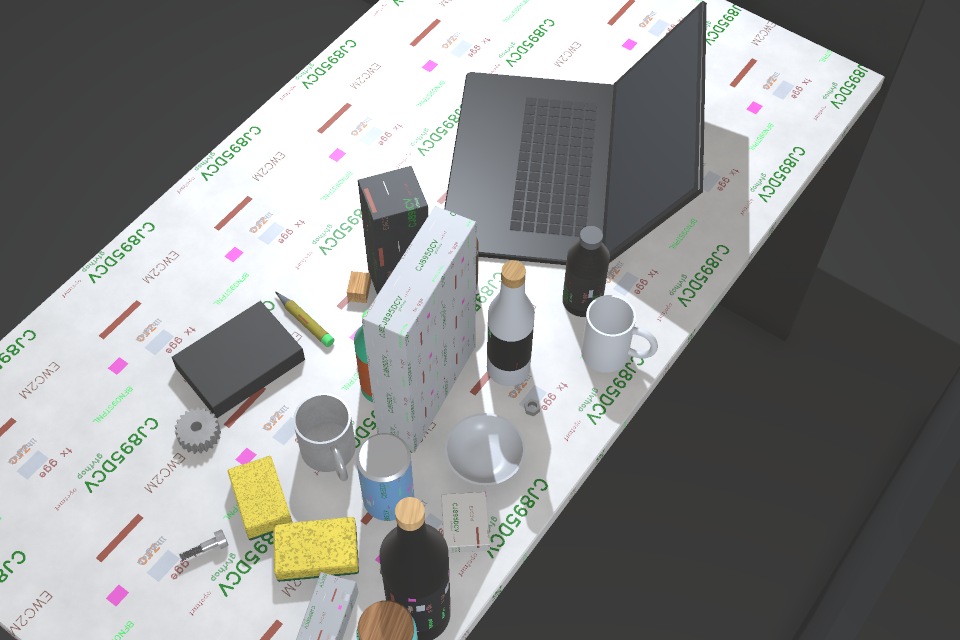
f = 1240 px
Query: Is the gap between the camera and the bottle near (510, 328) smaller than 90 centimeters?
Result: No
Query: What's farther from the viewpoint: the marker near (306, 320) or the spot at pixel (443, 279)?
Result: The marker near (306, 320)
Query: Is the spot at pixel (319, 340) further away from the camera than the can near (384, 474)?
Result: Yes
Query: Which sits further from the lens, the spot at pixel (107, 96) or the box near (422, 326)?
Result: The spot at pixel (107, 96)
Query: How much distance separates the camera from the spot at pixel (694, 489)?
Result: About 248 centimeters
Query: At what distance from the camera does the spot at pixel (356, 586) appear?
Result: About 150 centimeters
